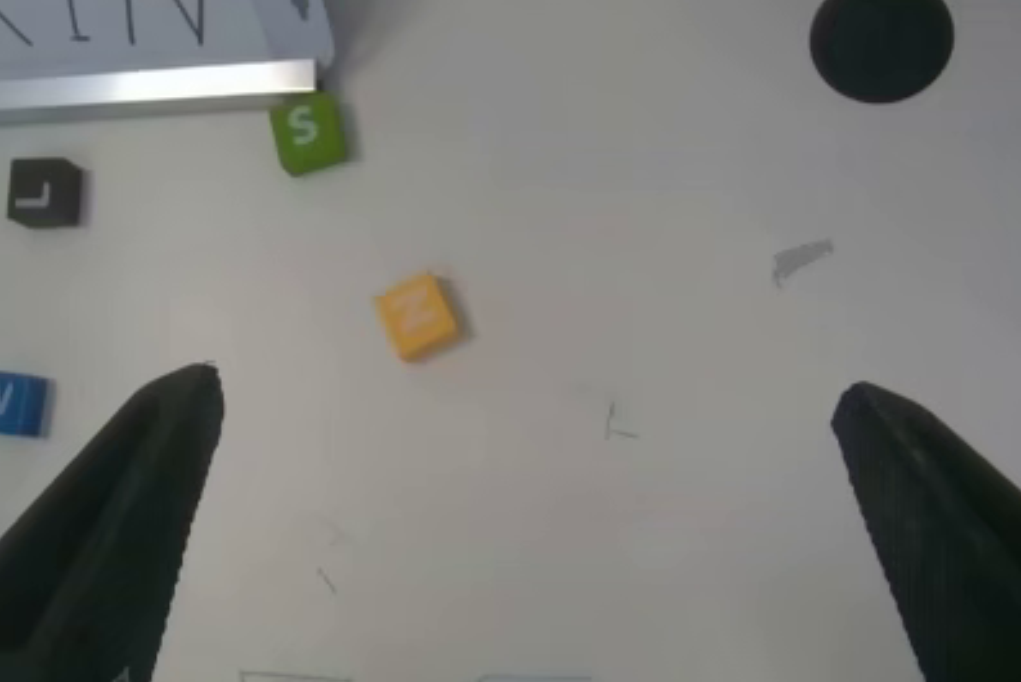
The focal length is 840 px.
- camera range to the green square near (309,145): 38 cm
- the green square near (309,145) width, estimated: 3 cm
